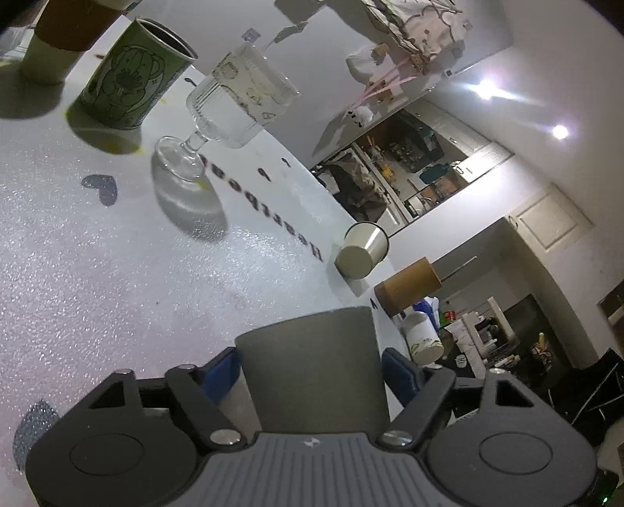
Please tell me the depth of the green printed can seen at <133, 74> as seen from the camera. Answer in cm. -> About 14.1 centimetres.
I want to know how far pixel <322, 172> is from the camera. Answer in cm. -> About 129.6 centimetres.
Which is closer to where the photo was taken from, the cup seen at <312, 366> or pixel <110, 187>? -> The cup seen at <312, 366>.
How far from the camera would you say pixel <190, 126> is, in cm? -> About 28.6 centimetres.
